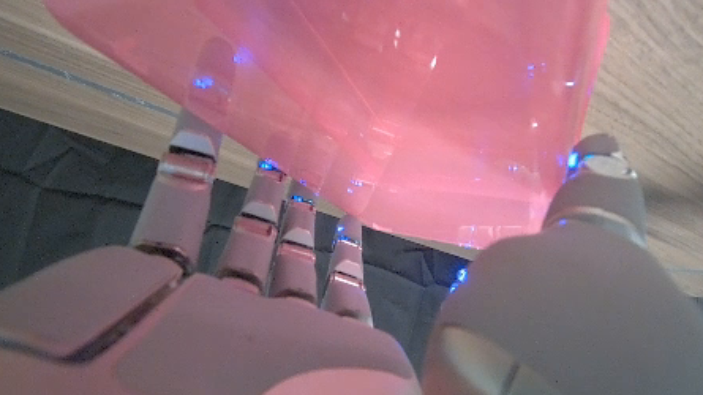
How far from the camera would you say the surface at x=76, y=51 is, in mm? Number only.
297
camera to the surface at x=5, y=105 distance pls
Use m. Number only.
0.508
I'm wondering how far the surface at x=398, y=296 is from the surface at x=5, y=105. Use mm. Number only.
750
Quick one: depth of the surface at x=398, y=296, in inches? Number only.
32.4
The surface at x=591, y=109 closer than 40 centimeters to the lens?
yes
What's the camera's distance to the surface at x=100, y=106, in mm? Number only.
413
